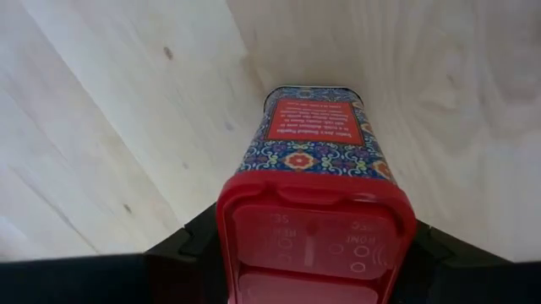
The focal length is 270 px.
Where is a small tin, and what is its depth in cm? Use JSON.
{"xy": [314, 182], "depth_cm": 6.0}
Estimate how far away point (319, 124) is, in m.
0.088
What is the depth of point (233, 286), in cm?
7.6
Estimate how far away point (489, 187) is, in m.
0.156
